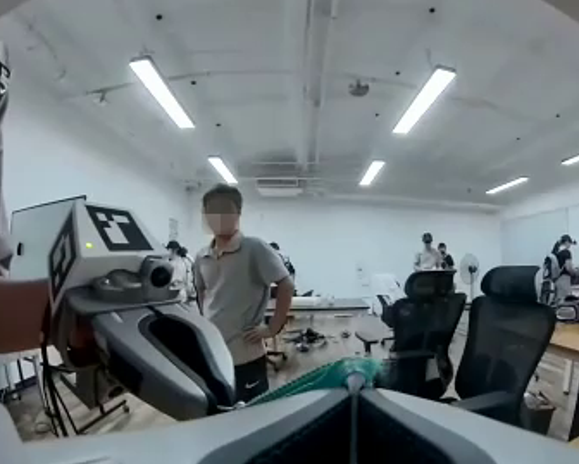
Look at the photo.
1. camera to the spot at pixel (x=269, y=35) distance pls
8.3 feet
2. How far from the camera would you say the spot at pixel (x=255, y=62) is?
9.7 feet
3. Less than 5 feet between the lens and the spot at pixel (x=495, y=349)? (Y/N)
Y
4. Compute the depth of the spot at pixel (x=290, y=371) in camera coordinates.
9.2 feet
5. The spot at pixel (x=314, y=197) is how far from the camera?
19.8 feet
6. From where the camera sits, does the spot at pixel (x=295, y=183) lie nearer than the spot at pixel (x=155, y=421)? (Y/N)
N
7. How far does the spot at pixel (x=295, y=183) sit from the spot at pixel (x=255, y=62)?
10.4 feet
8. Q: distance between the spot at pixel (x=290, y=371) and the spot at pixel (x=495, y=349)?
8.0 feet
